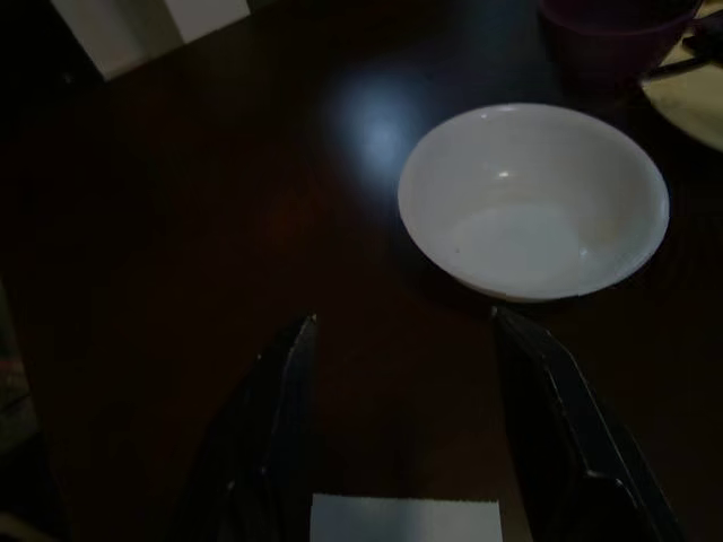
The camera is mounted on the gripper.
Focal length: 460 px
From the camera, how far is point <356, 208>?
~332 mm.
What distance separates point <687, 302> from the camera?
~260 mm.
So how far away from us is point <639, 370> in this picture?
~243 mm.
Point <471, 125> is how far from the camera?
~308 mm.
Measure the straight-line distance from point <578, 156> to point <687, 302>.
~109 mm.
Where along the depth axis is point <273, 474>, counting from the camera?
~68 mm.
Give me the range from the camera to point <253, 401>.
~77 mm.
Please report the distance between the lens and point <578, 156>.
~298 mm.
